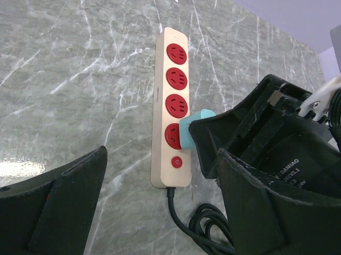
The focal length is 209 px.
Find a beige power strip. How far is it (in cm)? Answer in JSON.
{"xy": [170, 74], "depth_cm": 30.5}
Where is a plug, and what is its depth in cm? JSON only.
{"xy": [185, 136], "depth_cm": 25.6}
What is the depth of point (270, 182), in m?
0.087
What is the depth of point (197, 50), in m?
0.399
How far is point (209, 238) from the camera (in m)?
0.283
